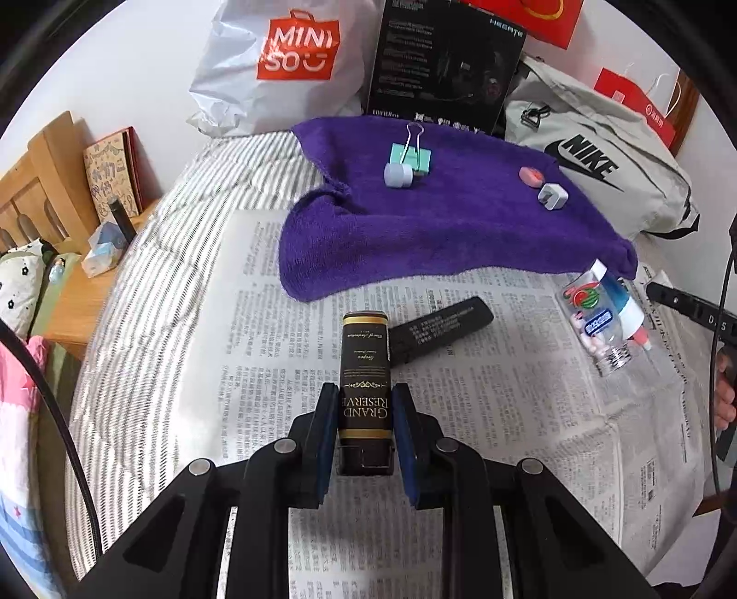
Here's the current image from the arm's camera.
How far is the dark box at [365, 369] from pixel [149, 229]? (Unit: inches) Approx. 9.3 inches.
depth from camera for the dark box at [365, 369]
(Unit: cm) Approx. 12.0 centimeters.
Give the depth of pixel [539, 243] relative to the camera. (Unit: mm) Approx. 185 millimeters.
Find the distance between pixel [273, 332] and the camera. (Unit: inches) Approx. 6.1 inches.
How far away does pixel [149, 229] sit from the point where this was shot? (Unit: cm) Approx. 19.5 centimeters.
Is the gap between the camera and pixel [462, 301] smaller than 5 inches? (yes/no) No.
